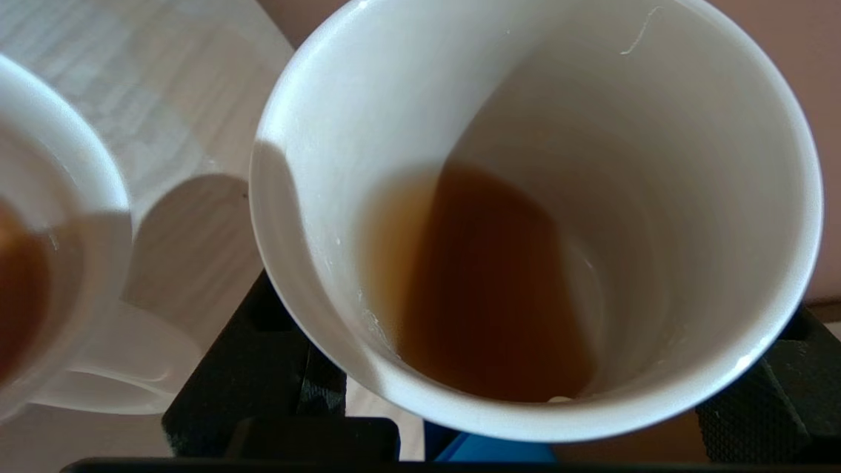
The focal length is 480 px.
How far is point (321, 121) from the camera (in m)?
0.07
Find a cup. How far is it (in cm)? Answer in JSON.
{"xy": [592, 87], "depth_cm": 9.3}
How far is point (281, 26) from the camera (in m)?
0.30
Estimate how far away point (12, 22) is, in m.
0.18
